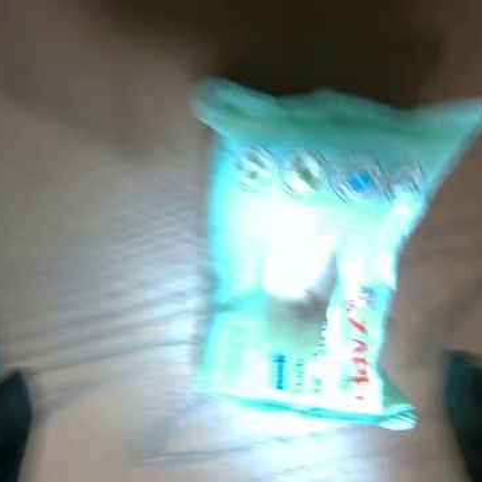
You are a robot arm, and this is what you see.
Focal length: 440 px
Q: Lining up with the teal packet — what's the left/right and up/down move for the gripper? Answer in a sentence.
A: In the plane perpendicular to the gripper's axis, the tool must move to align with the teal packet by 0.032 meters to the right and 0.039 meters up.
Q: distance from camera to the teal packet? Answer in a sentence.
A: In this image, the depth of the teal packet is roughly 0.127 meters.
